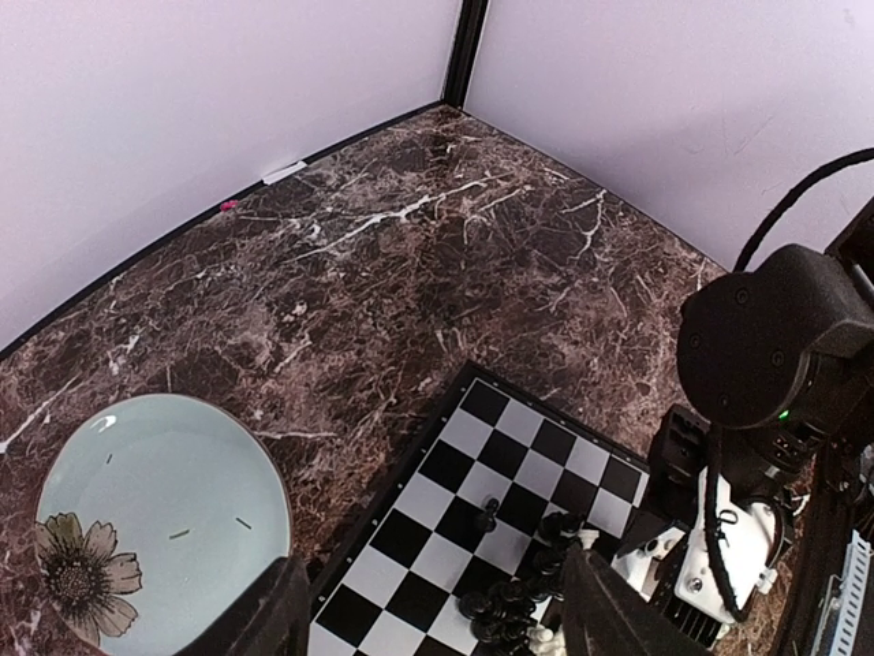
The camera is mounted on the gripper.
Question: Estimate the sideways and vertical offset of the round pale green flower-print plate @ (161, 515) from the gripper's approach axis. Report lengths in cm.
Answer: left: 18.8, then down: 14.3

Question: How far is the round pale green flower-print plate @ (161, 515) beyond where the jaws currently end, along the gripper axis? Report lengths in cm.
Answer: 13.5

